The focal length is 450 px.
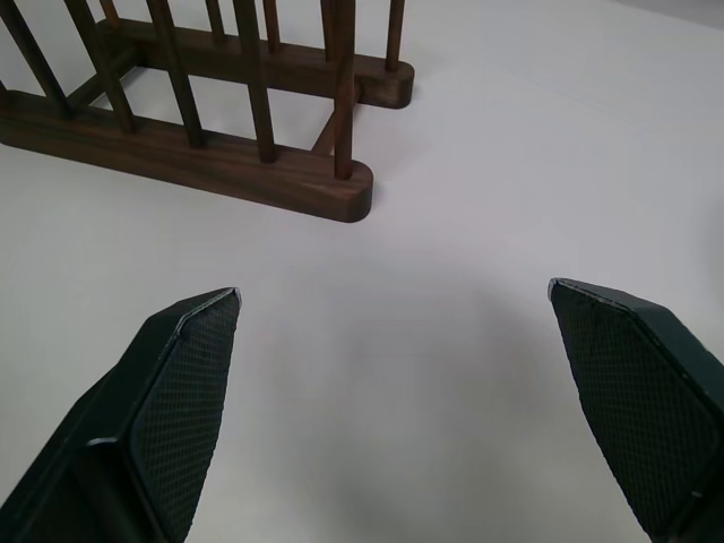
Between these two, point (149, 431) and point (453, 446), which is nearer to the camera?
point (149, 431)

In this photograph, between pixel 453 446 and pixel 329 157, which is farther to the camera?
pixel 329 157

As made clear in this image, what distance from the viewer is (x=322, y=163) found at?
214mm

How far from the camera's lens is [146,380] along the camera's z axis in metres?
0.06

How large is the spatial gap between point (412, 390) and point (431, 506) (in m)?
0.04

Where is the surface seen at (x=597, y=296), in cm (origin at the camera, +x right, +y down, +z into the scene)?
(4.6, 0.5, 8.4)

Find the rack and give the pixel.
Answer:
(227, 126)

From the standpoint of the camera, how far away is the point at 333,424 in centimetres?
14.8

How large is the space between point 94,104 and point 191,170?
0.10 metres

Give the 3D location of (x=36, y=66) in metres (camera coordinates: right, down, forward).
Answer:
(-0.154, -0.099, 0.213)

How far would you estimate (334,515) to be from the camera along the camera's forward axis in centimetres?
13.3

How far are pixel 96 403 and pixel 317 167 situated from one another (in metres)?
0.17

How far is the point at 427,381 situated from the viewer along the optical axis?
15.9 centimetres

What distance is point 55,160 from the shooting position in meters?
0.25

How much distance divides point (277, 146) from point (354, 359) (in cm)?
11.5

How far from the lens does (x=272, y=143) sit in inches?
8.10

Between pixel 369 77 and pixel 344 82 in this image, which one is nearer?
pixel 344 82

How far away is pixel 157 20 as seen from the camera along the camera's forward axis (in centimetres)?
17.9
